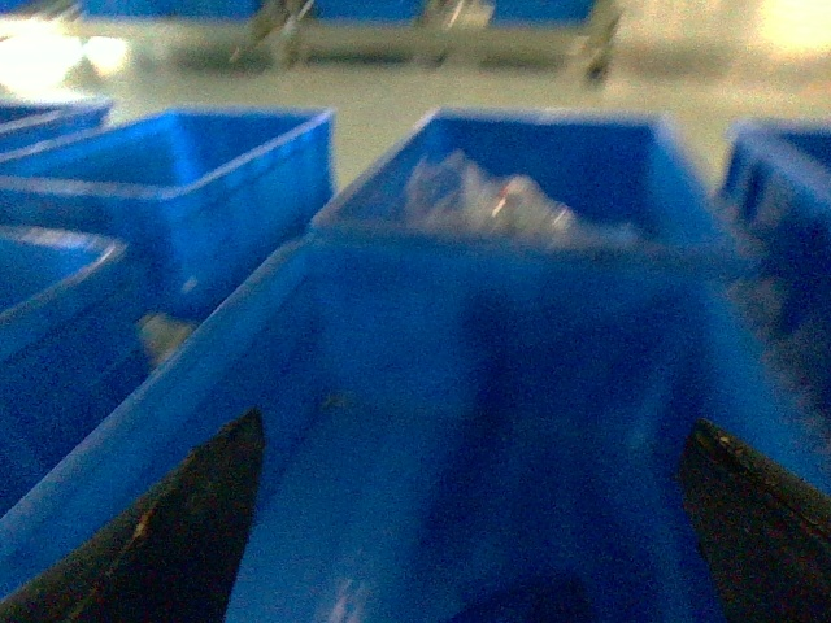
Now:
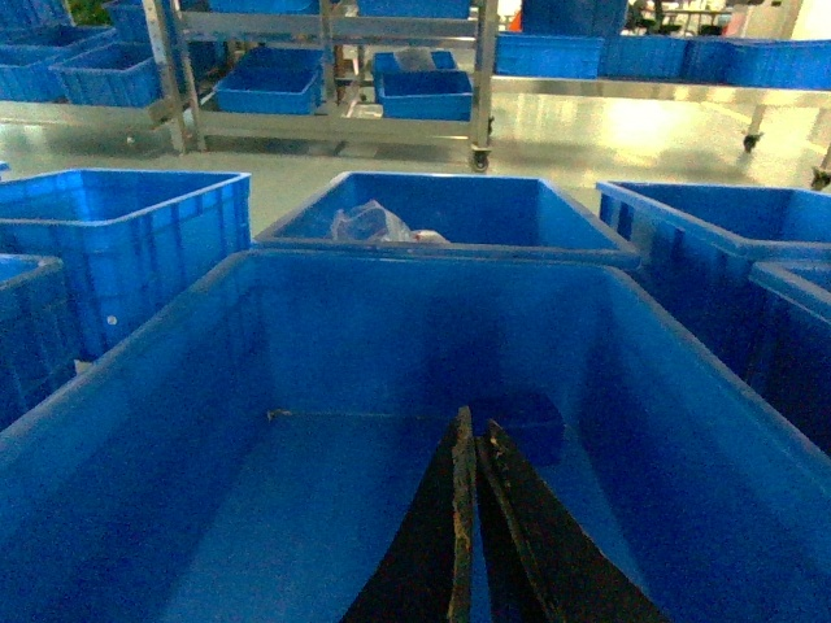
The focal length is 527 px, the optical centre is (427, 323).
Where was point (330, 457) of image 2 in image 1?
[383, 456]
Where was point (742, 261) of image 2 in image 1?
out of view
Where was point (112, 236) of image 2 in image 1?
[184, 206]
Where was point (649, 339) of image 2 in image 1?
[747, 396]
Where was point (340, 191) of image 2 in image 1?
[423, 139]
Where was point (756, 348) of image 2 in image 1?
out of view
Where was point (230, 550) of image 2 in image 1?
[275, 555]
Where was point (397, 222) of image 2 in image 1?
[479, 179]
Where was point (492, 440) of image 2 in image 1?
on the gripper
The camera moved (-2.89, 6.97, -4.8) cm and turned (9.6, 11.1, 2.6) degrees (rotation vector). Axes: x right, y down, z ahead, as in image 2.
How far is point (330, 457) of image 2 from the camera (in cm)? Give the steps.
Match in image 1: (383, 456)
Lens distortion: small
Without the rotation = (383, 456) rotated by (-9.6, -11.1, -2.6) degrees = (280, 567)
Disparity in y = 567 − 457 = 110 px
Pixels from centre = 567 − 323 = 244 px
Depth = (focal length × move down − pixels from centre × move ahead) / disparity = (527 × 6.97 − 244 × (-4.8)) / 110 = (3673.19 − (-1171.2)) / 110 = 4844.39 / 110 = 44.0 cm
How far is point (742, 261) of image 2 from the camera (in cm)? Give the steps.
Match in image 1: out of view, so can't triangulate
Depth ≈ 45.9 cm
